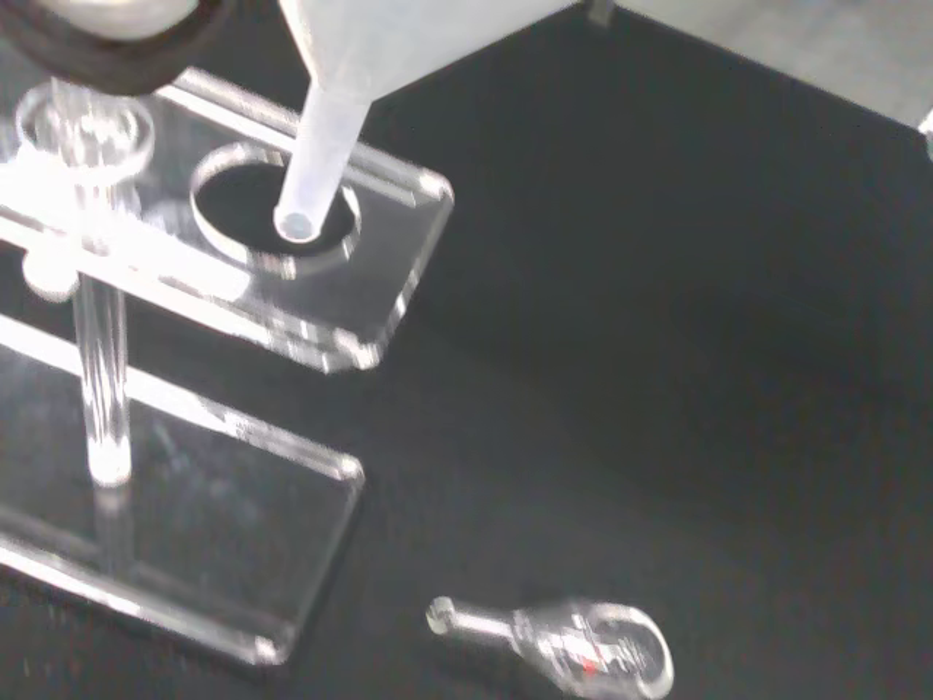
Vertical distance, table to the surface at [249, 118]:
186 mm
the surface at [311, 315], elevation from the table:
184 mm
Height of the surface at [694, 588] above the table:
0 mm
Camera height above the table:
363 mm
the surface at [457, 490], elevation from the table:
0 mm
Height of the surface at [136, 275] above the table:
178 mm
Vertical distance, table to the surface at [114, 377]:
72 mm
